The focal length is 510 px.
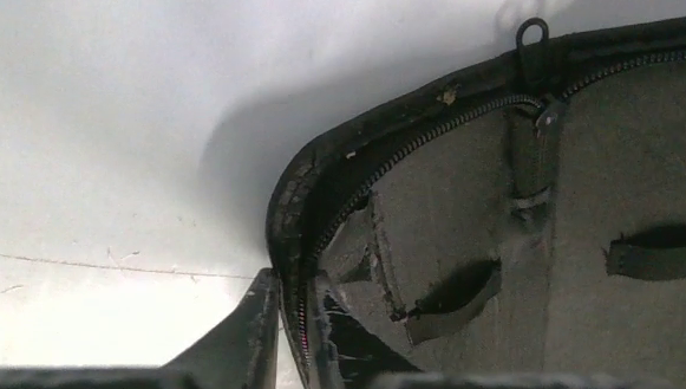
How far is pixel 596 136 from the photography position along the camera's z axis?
0.173 metres

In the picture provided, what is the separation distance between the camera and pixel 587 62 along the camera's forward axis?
0.530ft

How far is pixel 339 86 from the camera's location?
0.141 m

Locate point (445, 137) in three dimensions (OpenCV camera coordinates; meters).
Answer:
(0.030, -0.017, 0.156)

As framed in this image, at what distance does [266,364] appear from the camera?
0.257ft

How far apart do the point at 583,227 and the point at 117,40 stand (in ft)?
0.542

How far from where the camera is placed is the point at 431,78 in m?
0.153

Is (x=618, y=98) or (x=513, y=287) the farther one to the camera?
(x=513, y=287)

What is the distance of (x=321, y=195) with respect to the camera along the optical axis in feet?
0.481

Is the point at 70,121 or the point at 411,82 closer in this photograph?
the point at 70,121

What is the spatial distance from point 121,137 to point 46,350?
0.067 metres

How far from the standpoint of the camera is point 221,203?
0.141 meters

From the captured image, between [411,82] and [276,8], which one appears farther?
[411,82]

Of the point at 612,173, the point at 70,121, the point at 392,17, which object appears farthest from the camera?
the point at 612,173

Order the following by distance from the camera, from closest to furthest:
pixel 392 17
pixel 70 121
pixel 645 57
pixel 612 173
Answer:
pixel 70 121, pixel 392 17, pixel 645 57, pixel 612 173

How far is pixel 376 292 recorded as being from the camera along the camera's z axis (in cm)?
16.7

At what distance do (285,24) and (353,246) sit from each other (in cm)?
6.7

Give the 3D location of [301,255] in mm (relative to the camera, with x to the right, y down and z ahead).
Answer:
(-12, 18, 149)

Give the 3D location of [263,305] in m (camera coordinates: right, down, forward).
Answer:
(-0.017, 0.024, 0.108)

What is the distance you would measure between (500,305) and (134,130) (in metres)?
0.145

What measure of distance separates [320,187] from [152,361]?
7.6 centimetres

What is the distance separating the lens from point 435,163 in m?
0.159

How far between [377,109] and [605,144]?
0.082 meters
